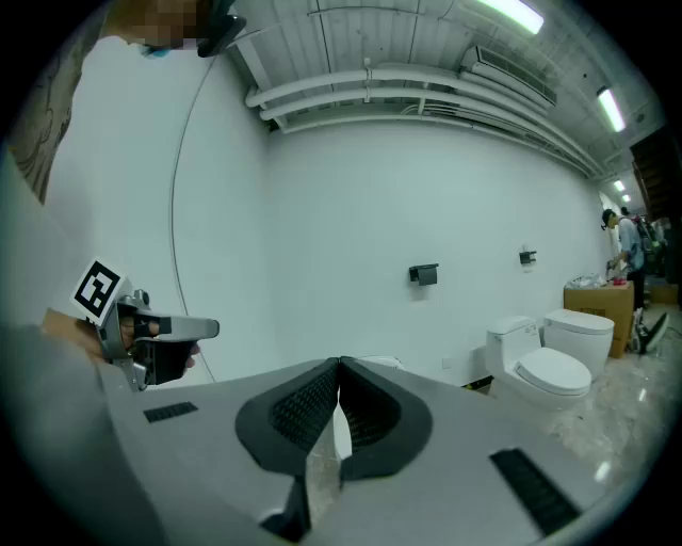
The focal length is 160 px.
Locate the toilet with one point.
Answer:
[380, 360]

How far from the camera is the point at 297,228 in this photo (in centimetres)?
120.9

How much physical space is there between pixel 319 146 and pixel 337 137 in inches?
8.00

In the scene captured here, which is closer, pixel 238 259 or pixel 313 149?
pixel 238 259

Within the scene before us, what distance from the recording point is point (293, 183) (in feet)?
4.104

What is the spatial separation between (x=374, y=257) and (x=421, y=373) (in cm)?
94.6

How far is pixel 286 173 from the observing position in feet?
4.167

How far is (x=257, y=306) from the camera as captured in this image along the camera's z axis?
3.310ft

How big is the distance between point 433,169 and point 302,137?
4.222ft

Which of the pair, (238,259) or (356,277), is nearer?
(238,259)

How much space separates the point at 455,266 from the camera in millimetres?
1060

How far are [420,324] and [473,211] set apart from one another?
3.419 feet

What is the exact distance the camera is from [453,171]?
3.670 feet

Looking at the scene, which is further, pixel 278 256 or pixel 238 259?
pixel 278 256

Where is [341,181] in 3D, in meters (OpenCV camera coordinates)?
(0.001, -0.756, 1.206)

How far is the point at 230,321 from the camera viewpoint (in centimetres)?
75.5

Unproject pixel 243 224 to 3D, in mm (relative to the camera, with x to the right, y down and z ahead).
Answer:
(-660, -337, 961)

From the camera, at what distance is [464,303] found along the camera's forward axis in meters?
1.029
